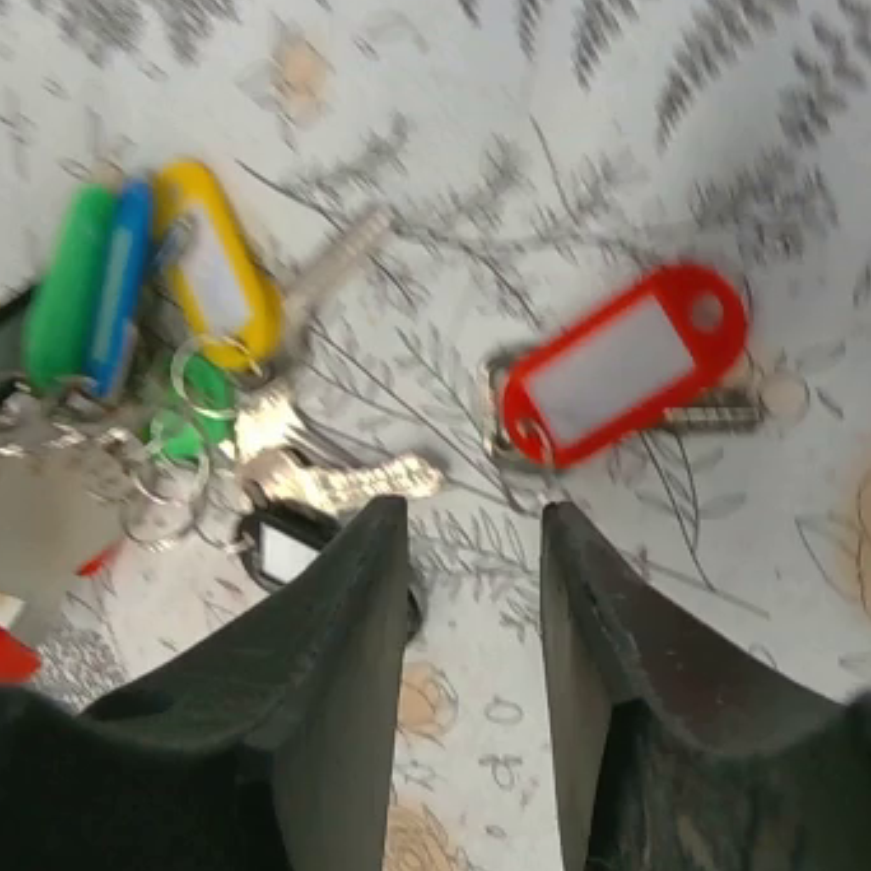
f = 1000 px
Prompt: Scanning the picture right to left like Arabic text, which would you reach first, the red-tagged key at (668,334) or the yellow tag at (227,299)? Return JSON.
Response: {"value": "the red-tagged key"}

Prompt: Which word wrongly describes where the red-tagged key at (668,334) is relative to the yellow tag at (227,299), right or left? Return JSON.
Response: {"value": "left"}

